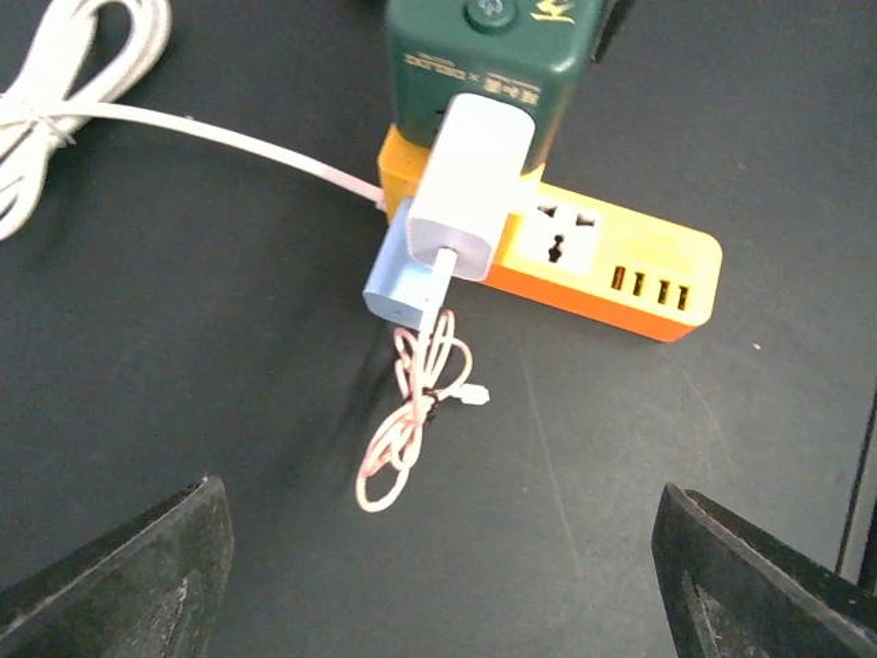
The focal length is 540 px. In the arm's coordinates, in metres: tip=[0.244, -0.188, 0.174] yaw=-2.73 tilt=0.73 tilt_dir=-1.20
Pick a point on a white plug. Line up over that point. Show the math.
White plug: pixel (467, 195)
Where the gripper would land: (433, 502)
Gap right in the picture ≈ 0.008 m
Gap up in the picture ≈ 0.086 m
Picture right, in the arm's axes = (cos(yaw), sin(yaw)) = (cos(-2.73), sin(-2.73)) = (-0.916, -0.400)
Picture up, in the arm's axes = (-sin(yaw), cos(yaw)) = (0.400, -0.916)
Move = gap right × picture right + gap up × picture up = 0.008 × (-0.916, -0.400) + 0.086 × (0.400, -0.916) = (0.027, -0.082) m
New position = tip + move = (0.244, -0.188) + (0.027, -0.082) = (0.271, -0.270) m
Length of the move = √(0.027² + (-0.082)²) = 0.086 m
Lined up before the move (within 0.02 m)? 0.086 ≥ 0.02, so no
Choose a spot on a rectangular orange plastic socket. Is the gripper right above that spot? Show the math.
Rectangular orange plastic socket: pixel (640, 274)
Where the gripper would land: (433, 502)
Gap right in the picture ≈ 0.100 m
Gap up in the picture ≈ 0.106 m
Picture right, in the arm's axes = (cos(yaw), sin(yaw)) = (cos(-2.73), sin(-2.73)) = (-0.916, -0.400)
Picture up, in the arm's axes = (-sin(yaw), cos(yaw)) = (0.400, -0.916)
Move = gap right × picture right + gap up × picture up = 0.100 × (-0.916, -0.400) + 0.106 × (0.400, -0.916) = (-0.049, -0.137) m
New position = tip + move = (0.244, -0.188) + (-0.049, -0.137) = (0.195, -0.325) m
Length of the move = √((-0.049)² + (-0.137)²) = 0.145 m
Lined up (within 0.02 m)? 0.145 ≥ 0.02, so no
